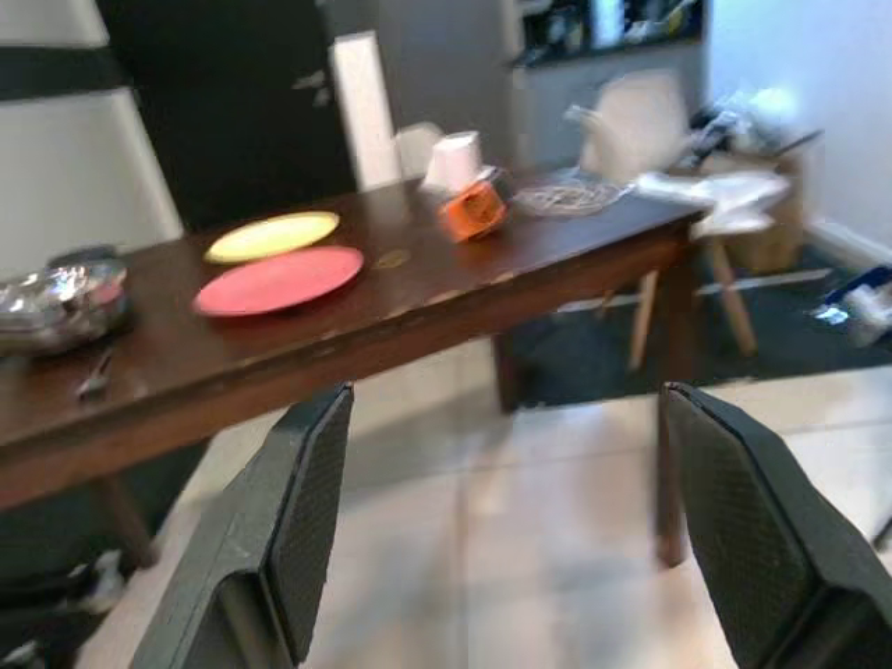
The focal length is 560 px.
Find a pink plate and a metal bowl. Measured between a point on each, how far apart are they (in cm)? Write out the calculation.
Pink plate: at (289, 279), depth ≈ 76.9 cm
Metal bowl: at (57, 310), depth ≈ 63.7 cm
Offset in the image plane ≈ 23.3 cm
Depth offset = 76.9 − 63.7 = 13.2 cm
Straight-line distance = √(offset in the image plane² + depth offset²) = √(23.3² + 13.2²) = 26.8 cm
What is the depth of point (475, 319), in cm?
66.5
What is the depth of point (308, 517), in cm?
7.9
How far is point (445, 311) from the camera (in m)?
0.639
